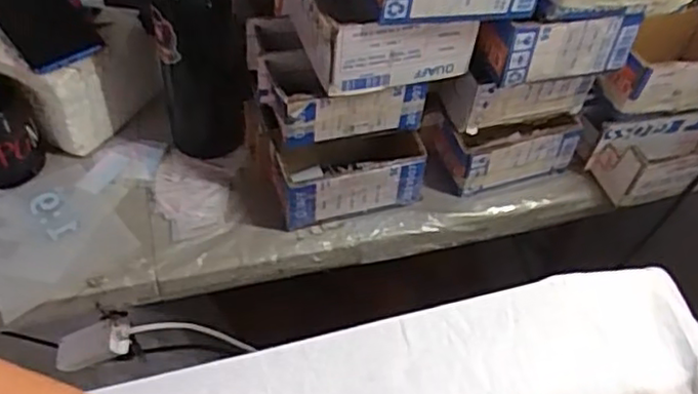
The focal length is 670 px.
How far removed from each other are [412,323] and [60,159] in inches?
19.76

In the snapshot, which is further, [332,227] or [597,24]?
[332,227]

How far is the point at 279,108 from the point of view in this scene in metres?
0.665

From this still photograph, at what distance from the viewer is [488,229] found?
2.554ft

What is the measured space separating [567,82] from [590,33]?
0.251 ft

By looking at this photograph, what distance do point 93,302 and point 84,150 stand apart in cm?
19.5

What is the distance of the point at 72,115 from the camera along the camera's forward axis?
75.0cm

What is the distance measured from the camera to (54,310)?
2.274 feet

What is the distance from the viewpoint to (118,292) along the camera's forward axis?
69.6 centimetres

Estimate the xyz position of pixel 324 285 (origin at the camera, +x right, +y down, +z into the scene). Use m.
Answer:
(-0.028, 0.103, 0.777)

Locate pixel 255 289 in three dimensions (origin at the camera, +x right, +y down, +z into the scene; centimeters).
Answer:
(-10.5, 10.6, 76.9)

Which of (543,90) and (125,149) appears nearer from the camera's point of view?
(543,90)

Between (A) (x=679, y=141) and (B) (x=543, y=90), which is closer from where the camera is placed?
(B) (x=543, y=90)

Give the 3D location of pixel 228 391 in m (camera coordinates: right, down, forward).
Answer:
(-0.085, 0.137, 0.477)

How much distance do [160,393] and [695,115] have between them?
26.52 inches

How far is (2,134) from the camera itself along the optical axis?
736 millimetres

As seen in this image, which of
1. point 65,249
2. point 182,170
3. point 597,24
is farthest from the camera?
point 182,170

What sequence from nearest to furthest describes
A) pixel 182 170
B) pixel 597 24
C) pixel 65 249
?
1. pixel 597 24
2. pixel 65 249
3. pixel 182 170

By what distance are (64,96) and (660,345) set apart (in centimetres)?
62.9

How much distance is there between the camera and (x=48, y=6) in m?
0.793

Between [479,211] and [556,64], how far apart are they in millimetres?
195

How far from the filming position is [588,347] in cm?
51.1

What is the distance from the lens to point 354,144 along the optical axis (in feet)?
2.431
